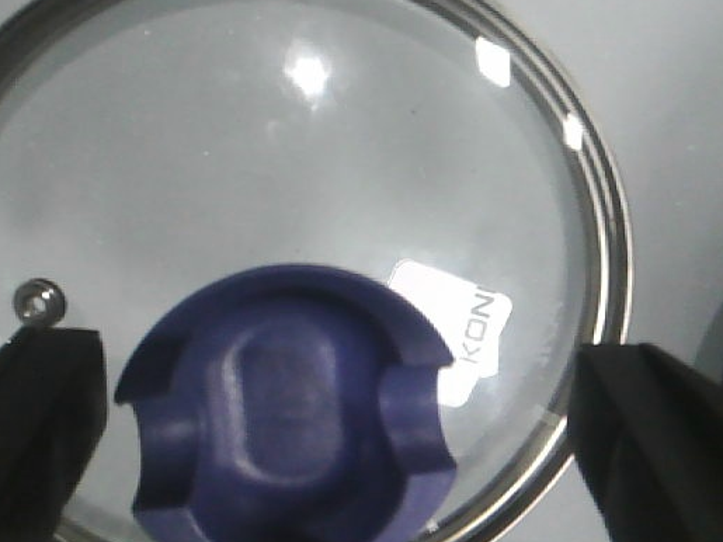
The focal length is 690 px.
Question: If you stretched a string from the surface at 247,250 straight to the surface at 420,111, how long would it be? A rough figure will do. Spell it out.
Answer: five centimetres

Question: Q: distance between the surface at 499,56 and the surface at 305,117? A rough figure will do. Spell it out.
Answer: five centimetres

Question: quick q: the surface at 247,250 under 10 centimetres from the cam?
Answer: no

